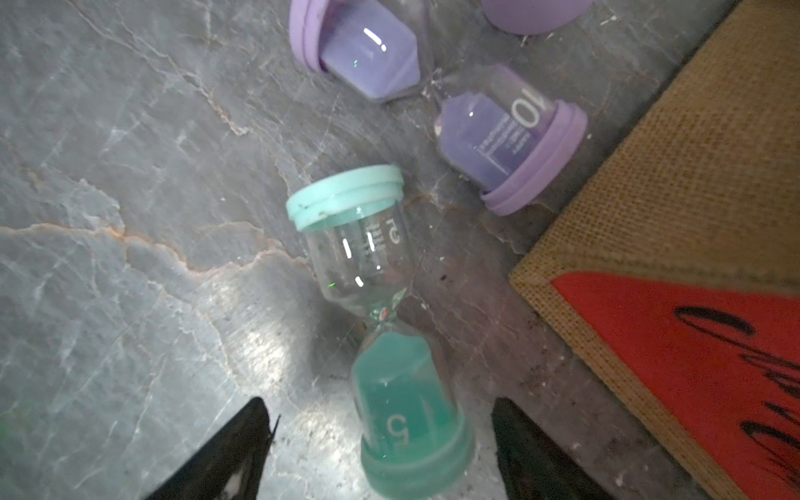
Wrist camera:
If the end effector should aim straight at the teal hourglass at (403, 407), what in-plane move is needed?
Answer: 0.5 centimetres right and 0.1 centimetres up.
